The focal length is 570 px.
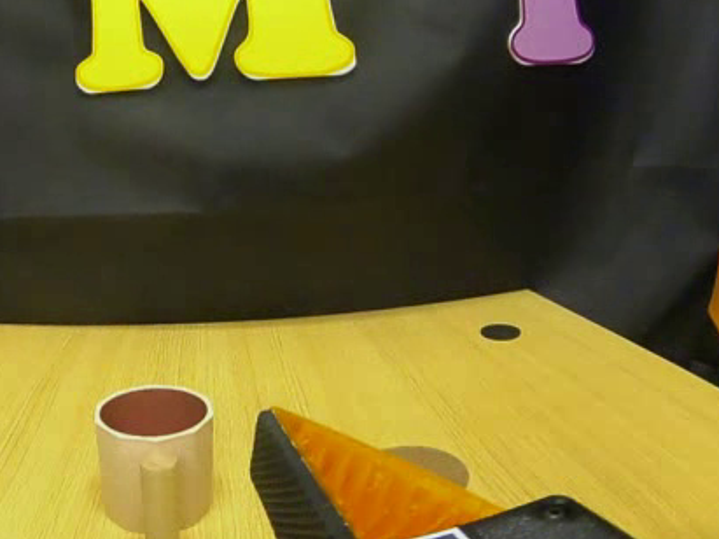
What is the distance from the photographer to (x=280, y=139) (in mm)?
638

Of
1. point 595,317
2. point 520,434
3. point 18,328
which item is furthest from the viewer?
point 595,317

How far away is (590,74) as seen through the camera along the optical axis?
0.719 meters

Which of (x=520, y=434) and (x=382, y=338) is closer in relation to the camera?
(x=520, y=434)

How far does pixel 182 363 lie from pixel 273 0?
0.491 meters

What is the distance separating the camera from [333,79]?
64.2 centimetres

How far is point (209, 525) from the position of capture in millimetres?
332

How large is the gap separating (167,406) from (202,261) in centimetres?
35.4

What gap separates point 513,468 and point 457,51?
0.534m

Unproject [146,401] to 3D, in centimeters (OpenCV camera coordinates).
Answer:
(-12.8, 9.8, 32.8)

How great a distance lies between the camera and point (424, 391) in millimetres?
540

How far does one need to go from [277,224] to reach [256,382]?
0.751 ft

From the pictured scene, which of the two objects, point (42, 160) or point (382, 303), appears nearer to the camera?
point (42, 160)

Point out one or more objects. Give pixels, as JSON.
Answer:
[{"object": "desk", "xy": [585, 394]}]

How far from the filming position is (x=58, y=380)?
495 mm

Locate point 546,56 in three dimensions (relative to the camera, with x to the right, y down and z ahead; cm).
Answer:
(27.7, -29.4, 67.9)

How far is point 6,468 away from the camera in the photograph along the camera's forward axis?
34.3 centimetres

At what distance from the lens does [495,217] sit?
756mm
